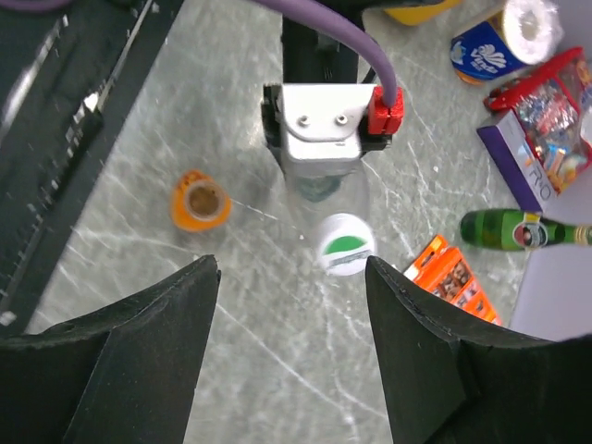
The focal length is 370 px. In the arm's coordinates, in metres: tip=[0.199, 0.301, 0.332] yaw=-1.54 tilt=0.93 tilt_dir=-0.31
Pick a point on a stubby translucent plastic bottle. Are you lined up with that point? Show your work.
Stubby translucent plastic bottle: pixel (319, 199)
Spot straight below the gripper: (193, 231)
Offset right in the image: about 0.048 m
Offset up in the image: about 0.031 m
Image right, in the arm's axes = (cos(yaw), sin(yaw)) = (cos(-1.54), sin(-1.54)) = (0.031, -1.000)
Image up, in the arm's axes = (-sin(yaw), cos(yaw)) = (1.000, 0.031)
Move = offset right * image right + offset up * image up = 0.048 * (0.031, -1.000) + 0.031 * (1.000, 0.031) = (0.032, -0.047) m
Target = tip + move = (0.199, 0.301) + (0.032, -0.047) = (0.231, 0.254) m
Distance to move = sqrt(0.032^2 + (-0.047)^2) = 0.057 m
Lined up (within 0.02 m)? 0.057 >= 0.02, so no
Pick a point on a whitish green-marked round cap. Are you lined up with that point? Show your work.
Whitish green-marked round cap: pixel (344, 246)
Spot straight below the gripper: (193, 231)
Offset right in the image: about 0.043 m
Offset up in the image: about 0.004 m
Image right, in the arm's axes = (cos(yaw), sin(yaw)) = (cos(-1.54), sin(-1.54)) = (0.031, -1.000)
Image up, in the arm's axes = (-sin(yaw), cos(yaw)) = (1.000, 0.031)
Move = offset right * image right + offset up * image up = 0.043 * (0.031, -1.000) + 0.004 * (1.000, 0.031) = (0.005, -0.043) m
Target = tip + move = (0.199, 0.301) + (0.005, -0.043) = (0.204, 0.258) m
Distance to move = sqrt(0.005^2 + (-0.043)^2) = 0.043 m
Lined up (within 0.02 m)? 0.043 >= 0.02, so no
